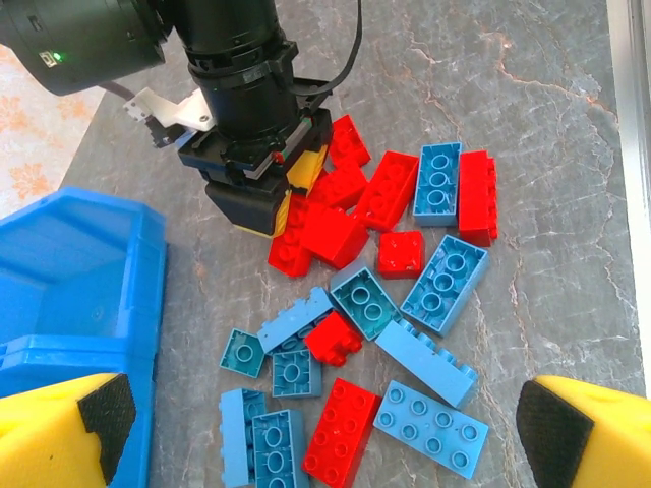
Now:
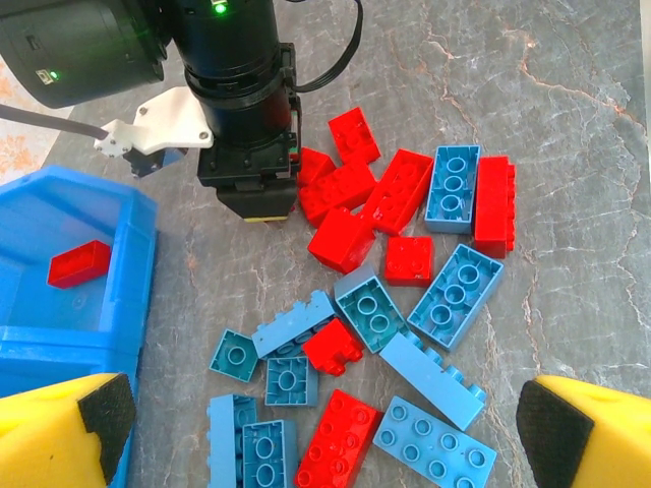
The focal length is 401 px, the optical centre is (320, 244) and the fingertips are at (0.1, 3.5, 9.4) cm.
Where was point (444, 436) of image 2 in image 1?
[439, 414]
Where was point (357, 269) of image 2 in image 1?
[351, 264]
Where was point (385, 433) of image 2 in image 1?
[383, 415]
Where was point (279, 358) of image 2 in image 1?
[283, 352]
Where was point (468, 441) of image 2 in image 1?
[461, 417]
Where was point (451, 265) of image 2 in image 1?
[439, 255]
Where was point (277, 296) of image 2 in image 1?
[280, 296]
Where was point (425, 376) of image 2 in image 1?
[418, 359]
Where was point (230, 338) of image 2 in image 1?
[237, 336]
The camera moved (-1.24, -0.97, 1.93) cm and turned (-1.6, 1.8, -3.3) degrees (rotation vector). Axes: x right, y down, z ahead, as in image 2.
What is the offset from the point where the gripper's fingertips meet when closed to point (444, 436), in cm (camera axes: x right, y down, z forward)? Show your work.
Match in image 1: (439, 414)
Lens distortion: small
With the camera's turn undone = (439, 414) rotated by (1.6, -1.8, 3.3) degrees = (415, 406)
Shift in y = 406 - 436 = -30 px
Pixels from centre = 406 - 244 = 162 px
Depth = (focal length * move down - pixels from centre * move ahead) / shift = (401 * (-0.97) - 162 * 1.93) / (-30) = (-388.97 - 312.66) / (-30) = -701.63 / (-30) = 23.4 cm
Right of the camera = (x - centre x) * depth / focal length = (444 - 320) * 23.4 / 401 = 7.2 cm
Down from the camera = (y - centre y) * depth / focal length = (436 - 244) * 23.4 / 401 = 11.2 cm
From the fingertips = (right, down, depth) - fingertips = (7.2, 11.2, 23.4) - (0.1, 3.5, 9.4) = (7.1, 7.7, 14.0) cm
If I closed now, would that point be between the fingertips? no
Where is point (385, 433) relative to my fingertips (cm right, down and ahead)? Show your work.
Match in image 1: (383, 415)
Lens distortion: small
With the camera's turn undone = (383, 415) rotated by (1.6, -1.8, 3.3) degrees = (360, 404)
Shift in y = 404 - 433 = -29 px
Pixels from centre = 404 - 244 = 160 px
Depth = (focal length * move down - pixels from centre * move ahead) / shift = (401 * (-0.97) - 160 * 1.93) / (-29) = (-388.97 - 308.8) / (-29) = -697.77 / (-29) = 24.1 cm
Right of the camera = (x - centre x) * depth / focal length = (385 - 320) * 24.1 / 401 = 3.9 cm
Down from the camera = (y - centre y) * depth / focal length = (433 - 244) * 24.1 / 401 = 11.4 cm
From the fingertips = (right, down, depth) - fingertips = (3.9, 11.4, 24.1) - (0.1, 3.5, 9.4) = (3.8, 7.9, 14.7) cm
If I closed now, would that point be between the fingertips? no
